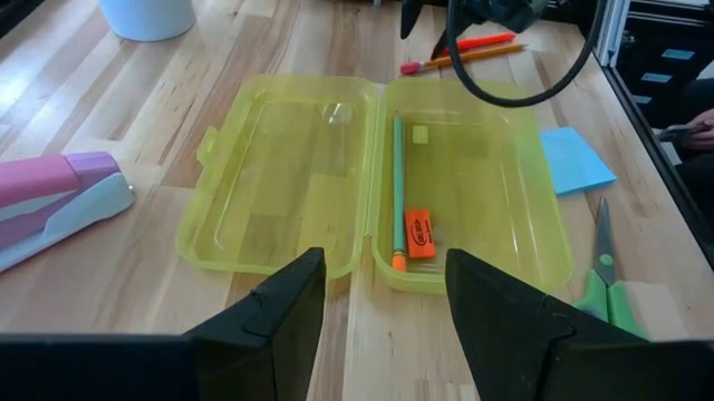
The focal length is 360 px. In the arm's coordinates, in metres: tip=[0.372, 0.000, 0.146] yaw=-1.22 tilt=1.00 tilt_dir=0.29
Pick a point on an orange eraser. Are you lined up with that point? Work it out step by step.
Orange eraser: at (420, 240)
Where the gripper would land if lowered vertically: (355, 377)
Error right in the image ≈ 0.050 m
Error up in the image ≈ 0.100 m
Image right, in the arm's axes = (cos(yaw), sin(yaw)) = (cos(-1.22), sin(-1.22)) = (0.344, -0.939)
Image up, in the arm's axes = (-sin(yaw), cos(yaw)) = (0.939, 0.344)
Move = error right * image right + error up * image up = 0.050 * (0.344, -0.939) + 0.100 * (0.939, 0.344) = (0.111, -0.013) m
Goal = tip + move = (0.372, 0.000) + (0.111, -0.013) = (0.483, -0.013) m
Distance to move = sqrt(0.111^2 + (-0.013)^2) = 0.112 m
Lined up (within 0.02 m)? 0.112 >= 0.02, so no
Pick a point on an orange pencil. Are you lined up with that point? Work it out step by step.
Orange pencil: at (413, 67)
Where the gripper would land if lowered vertically: (355, 377)
Error right in the image ≈ 0.066 m
Error up in the image ≈ 0.339 m
Image right, in the arm's axes = (cos(yaw), sin(yaw)) = (cos(-1.22), sin(-1.22)) = (0.344, -0.939)
Image up, in the arm's axes = (-sin(yaw), cos(yaw)) = (0.939, 0.344)
Move = error right * image right + error up * image up = 0.066 * (0.344, -0.939) + 0.339 * (0.939, 0.344) = (0.341, 0.055) m
Goal = tip + move = (0.372, 0.000) + (0.341, 0.055) = (0.713, 0.055) m
Distance to move = sqrt(0.341^2 + 0.055^2) = 0.345 m
Lined up (within 0.02 m)? 0.345 >= 0.02, so no
